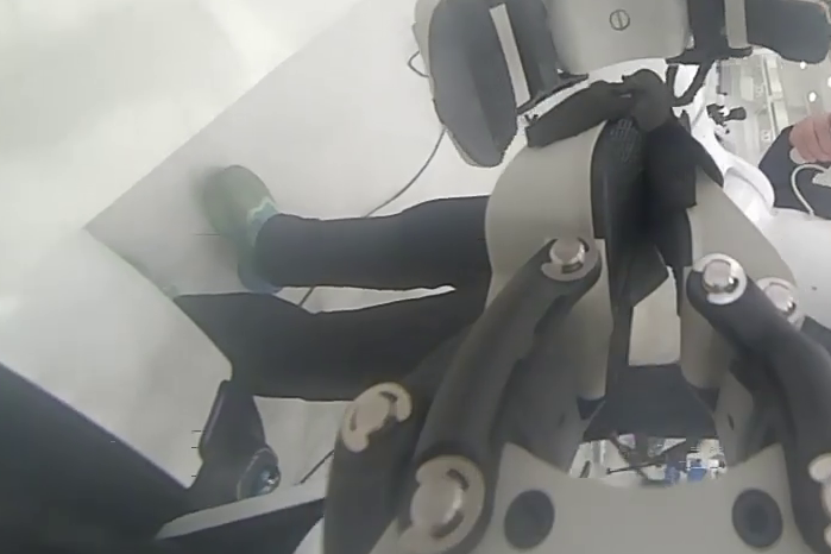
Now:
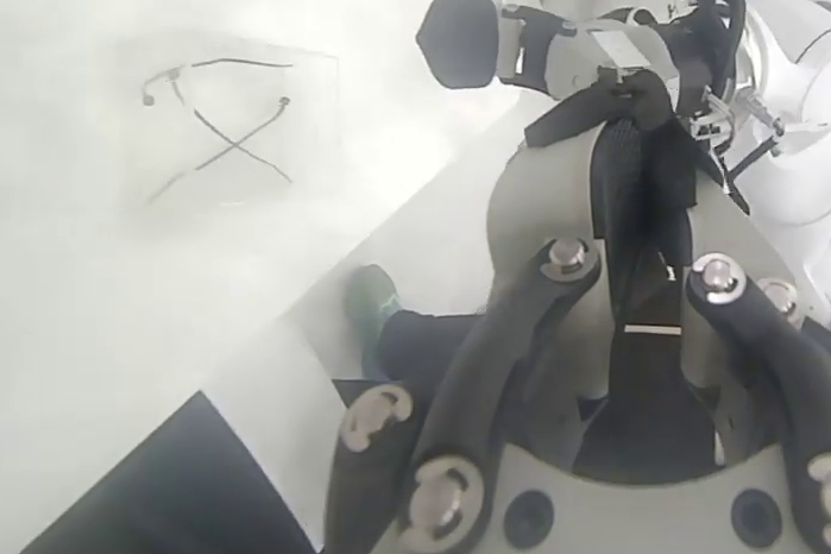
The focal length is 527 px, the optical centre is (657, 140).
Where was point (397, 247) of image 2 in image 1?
[260, 143]
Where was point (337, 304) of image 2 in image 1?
[190, 210]
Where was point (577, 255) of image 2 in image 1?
moved
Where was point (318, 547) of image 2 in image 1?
[183, 486]
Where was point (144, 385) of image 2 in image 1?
out of view
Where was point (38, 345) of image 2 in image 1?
out of view
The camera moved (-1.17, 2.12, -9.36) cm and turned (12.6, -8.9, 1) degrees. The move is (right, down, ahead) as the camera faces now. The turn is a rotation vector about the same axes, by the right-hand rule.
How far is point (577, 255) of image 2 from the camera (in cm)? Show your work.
In image 1: it moved, so can't triangulate
Depth by eye ≈ 9.2 cm
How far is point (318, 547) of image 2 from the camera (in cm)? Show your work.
In image 1: (183, 486)
Lens distortion: small
With the camera's turn undone = (183, 486) rotated by (-12.6, 8.9, -1) degrees = (253, 629)
Shift in y = 629 − 547 = 82 px
Pixels from centre = 629 − 140 = 489 px
Depth = (focal length × move down − pixels from centre × move ahead) / shift = (527 × 2.12 − 489 × (-9.36)) / 82 = (1117.24 − (-4577.04)) / 82 = 5694.28 / 82 = 69.4 cm
